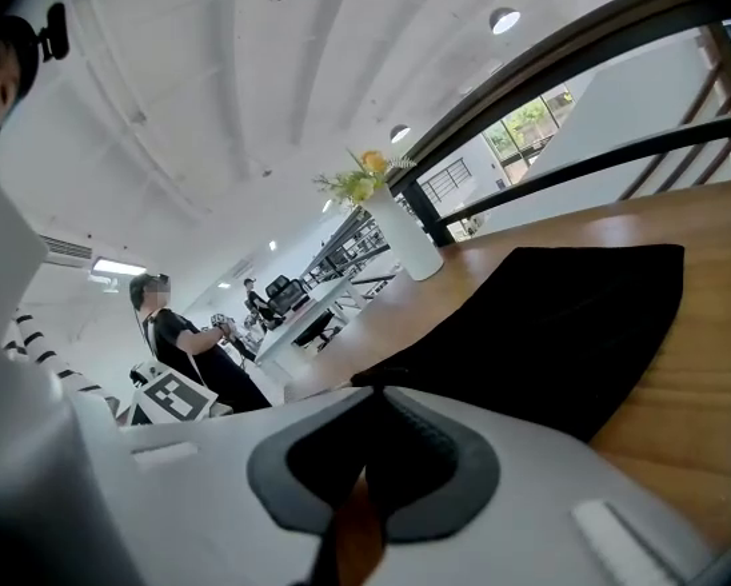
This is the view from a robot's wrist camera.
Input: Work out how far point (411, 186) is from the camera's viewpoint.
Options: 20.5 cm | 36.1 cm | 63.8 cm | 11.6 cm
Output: 63.8 cm
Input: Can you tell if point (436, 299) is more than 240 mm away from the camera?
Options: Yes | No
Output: Yes
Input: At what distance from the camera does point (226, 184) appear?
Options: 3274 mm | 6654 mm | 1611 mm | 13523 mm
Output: 3274 mm
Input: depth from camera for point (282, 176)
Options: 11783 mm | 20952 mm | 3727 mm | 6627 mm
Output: 3727 mm
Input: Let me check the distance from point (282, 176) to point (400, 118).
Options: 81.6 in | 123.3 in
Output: 123.3 in
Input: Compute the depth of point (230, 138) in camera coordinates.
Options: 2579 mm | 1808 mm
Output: 2579 mm
